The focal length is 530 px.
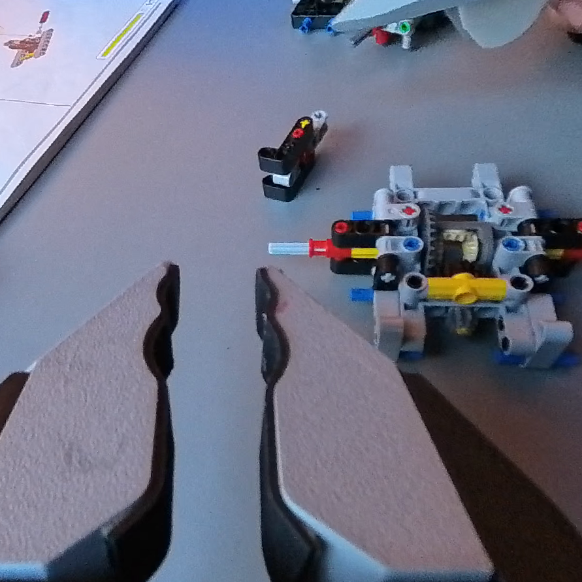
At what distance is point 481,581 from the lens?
6.5cm

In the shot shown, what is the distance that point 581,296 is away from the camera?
20.6 cm

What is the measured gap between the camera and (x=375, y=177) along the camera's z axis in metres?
0.253

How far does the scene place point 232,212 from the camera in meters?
0.247

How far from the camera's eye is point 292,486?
7.3 centimetres

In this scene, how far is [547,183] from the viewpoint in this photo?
242mm

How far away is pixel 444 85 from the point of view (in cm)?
28.9

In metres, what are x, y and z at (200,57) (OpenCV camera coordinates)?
(-0.061, -0.145, 0.333)

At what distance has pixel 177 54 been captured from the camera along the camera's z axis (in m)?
0.339

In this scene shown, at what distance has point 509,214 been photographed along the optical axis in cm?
19.9
